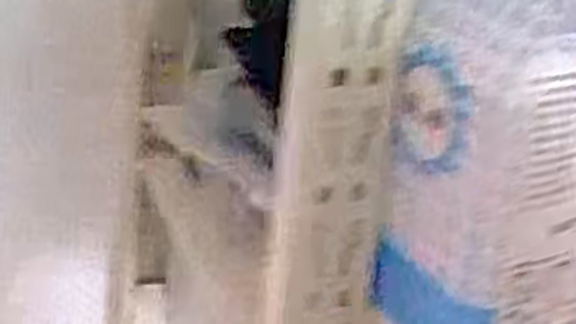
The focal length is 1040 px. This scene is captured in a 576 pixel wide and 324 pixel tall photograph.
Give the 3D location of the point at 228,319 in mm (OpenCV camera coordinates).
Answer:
(-58, 155, 1039)

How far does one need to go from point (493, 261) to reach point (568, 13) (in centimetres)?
11.6

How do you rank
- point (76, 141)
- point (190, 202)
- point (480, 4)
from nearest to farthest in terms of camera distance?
point (480, 4)
point (76, 141)
point (190, 202)

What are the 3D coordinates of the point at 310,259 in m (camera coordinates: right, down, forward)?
(0.011, 0.049, 0.524)

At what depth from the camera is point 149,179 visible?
2.980 feet

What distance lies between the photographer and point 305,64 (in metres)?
0.488

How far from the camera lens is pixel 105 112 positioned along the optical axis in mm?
823

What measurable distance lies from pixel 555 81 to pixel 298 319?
0.616 ft

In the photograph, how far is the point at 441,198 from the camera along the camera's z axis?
0.480 meters

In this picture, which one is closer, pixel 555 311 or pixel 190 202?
pixel 555 311

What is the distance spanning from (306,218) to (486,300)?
3.77 inches

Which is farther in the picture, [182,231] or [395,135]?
[182,231]

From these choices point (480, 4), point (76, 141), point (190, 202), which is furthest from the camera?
point (190, 202)

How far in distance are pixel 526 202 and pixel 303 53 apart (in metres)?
0.125

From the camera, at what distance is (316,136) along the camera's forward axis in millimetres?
495

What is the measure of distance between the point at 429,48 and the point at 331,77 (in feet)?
0.159

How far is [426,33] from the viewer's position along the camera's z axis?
1.588 ft

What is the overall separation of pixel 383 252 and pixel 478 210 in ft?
0.246

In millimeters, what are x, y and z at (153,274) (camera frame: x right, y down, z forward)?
(-125, 104, 982)

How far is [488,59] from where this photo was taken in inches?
17.42

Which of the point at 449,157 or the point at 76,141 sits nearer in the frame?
the point at 449,157

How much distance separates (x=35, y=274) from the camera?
0.943 meters

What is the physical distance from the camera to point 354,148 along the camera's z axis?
503 mm
